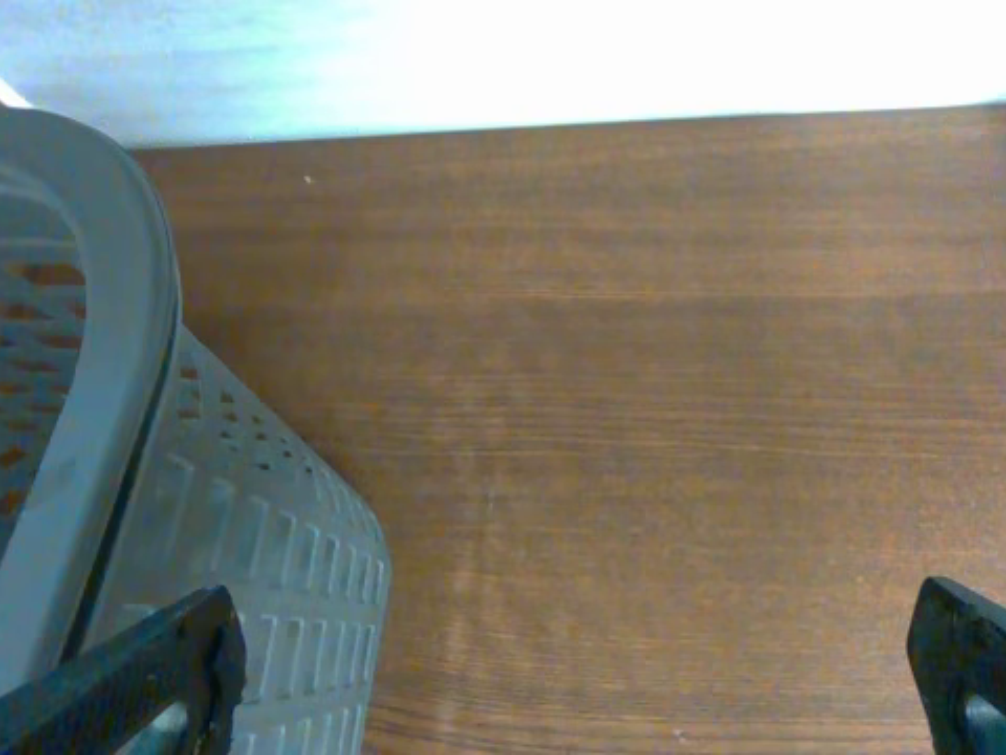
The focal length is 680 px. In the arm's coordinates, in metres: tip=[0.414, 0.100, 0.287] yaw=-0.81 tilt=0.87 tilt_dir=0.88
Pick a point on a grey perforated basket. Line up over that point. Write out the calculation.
Grey perforated basket: at (120, 489)
Going straight down, the gripper lands at: (649, 660)
Gap right in the image ≈ -0.099 m
Gap up in the image ≈ 0.027 m
Image right, in the arm's axes = (cos(yaw), sin(yaw)) = (cos(-0.81), sin(-0.81)) = (0.689, -0.724)
Image up, in the arm's axes = (-sin(yaw), cos(yaw)) = (0.724, 0.689)
Move = gap right × image right + gap up × image up = -0.099 × (0.689, -0.724) + 0.027 × (0.724, 0.689) = (-0.049, 0.090) m
Goal = tip + move = (0.414, 0.100) + (-0.049, 0.090) = (0.365, 0.190) m
Length of the move = √((-0.049)² + 0.090²) = 0.102 m
Already lined up (within 0.02 m)? 0.102 ≥ 0.02, so no
